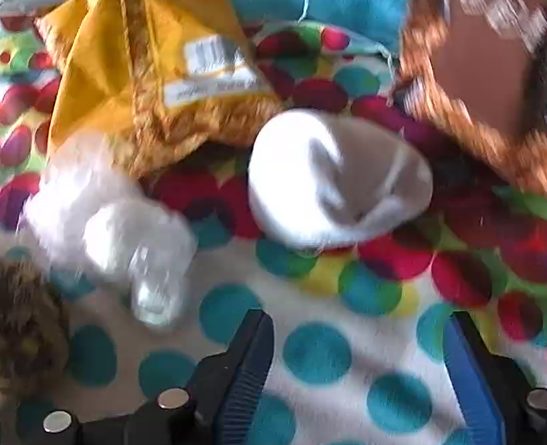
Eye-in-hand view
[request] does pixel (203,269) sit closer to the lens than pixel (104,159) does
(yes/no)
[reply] No.
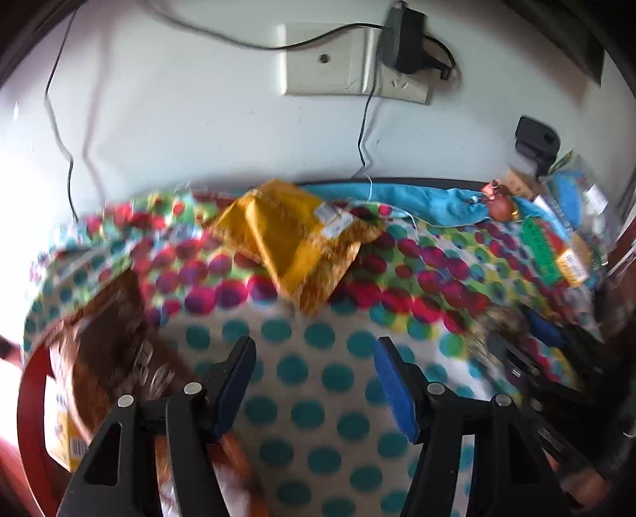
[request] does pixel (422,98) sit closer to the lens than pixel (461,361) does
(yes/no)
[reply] No.
